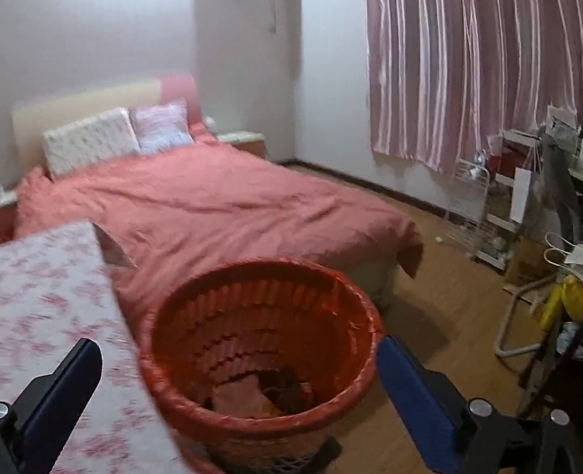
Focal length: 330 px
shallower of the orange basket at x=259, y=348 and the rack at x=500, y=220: the orange basket
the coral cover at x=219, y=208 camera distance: 1.27 m
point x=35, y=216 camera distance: 1.23 m
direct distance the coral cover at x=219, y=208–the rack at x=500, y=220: 1.54 m
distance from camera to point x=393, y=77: 2.24 m
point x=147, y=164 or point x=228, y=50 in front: point x=147, y=164
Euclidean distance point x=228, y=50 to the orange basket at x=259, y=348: 2.75 m
